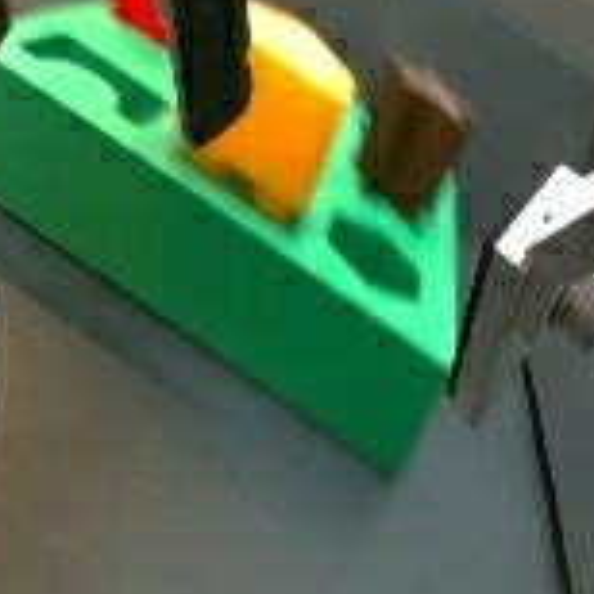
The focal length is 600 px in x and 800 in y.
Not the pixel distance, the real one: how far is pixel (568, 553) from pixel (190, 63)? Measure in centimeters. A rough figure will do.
24 cm.
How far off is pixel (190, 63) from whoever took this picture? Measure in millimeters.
151 mm.
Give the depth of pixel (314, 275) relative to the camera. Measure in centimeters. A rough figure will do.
25 cm.
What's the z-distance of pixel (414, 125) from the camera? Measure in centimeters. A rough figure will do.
32 cm.
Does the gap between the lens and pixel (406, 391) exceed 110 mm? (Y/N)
Y.
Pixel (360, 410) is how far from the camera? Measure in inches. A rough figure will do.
10 in.
